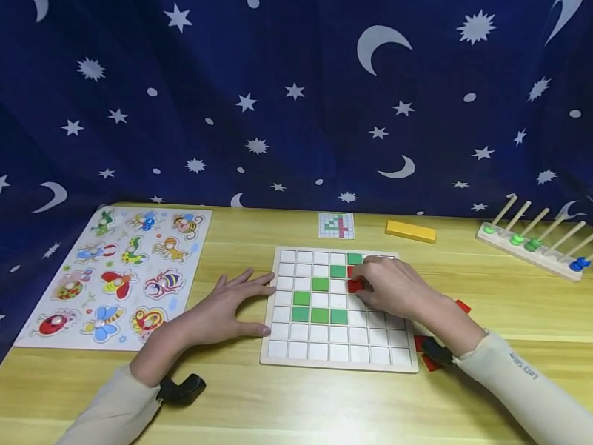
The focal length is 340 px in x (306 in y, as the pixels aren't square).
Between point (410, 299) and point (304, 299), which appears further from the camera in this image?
point (304, 299)

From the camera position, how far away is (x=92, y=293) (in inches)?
21.58

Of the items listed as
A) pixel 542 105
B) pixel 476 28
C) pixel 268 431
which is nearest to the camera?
pixel 476 28

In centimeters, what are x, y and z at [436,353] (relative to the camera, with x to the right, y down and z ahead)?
(18.3, 19.0, 44.2)

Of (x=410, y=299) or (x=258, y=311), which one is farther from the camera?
(x=258, y=311)

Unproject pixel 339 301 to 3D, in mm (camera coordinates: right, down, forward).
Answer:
(69, 141, 545)

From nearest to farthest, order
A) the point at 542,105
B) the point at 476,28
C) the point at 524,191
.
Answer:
the point at 476,28
the point at 542,105
the point at 524,191

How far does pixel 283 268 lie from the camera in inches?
23.24

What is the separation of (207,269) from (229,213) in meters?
0.146

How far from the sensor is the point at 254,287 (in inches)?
20.16

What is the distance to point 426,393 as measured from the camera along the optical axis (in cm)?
45.4

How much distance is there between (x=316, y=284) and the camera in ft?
1.863

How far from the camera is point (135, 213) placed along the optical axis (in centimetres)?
67.0

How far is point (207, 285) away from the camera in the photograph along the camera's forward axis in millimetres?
560

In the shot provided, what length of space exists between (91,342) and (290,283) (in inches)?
11.98

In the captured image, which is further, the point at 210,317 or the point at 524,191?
the point at 524,191

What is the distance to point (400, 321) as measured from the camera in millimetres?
522

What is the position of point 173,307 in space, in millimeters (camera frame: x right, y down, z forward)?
(-192, 148, 537)

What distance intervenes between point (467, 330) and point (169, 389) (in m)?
0.377

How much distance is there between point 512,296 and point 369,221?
0.915 feet

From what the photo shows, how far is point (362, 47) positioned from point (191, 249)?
44.3cm

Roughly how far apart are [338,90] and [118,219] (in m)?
0.484

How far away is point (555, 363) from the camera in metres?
0.467
